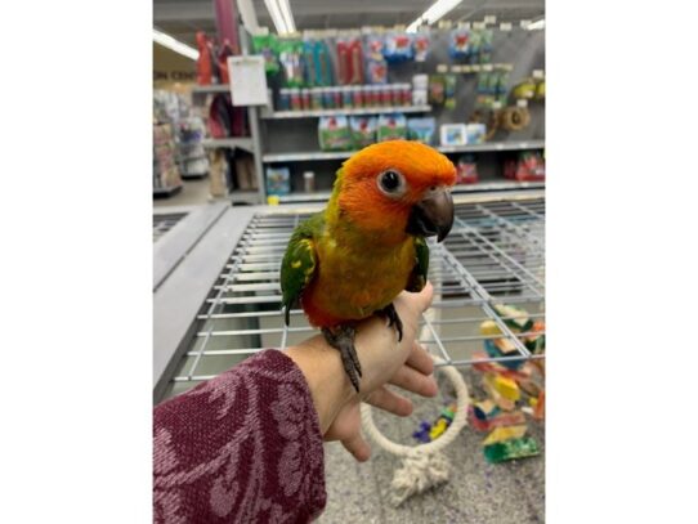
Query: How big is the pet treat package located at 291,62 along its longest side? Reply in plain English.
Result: Somewhere around 0.21 m.
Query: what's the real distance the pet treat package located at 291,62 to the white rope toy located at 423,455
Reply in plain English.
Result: It's about 1.86 m.
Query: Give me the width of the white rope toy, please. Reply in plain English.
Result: 0.18 m, roughly.
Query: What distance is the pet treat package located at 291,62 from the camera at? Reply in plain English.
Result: Depth: 2.34 m.
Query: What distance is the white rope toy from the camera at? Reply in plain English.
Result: Roughly 0.99 m.
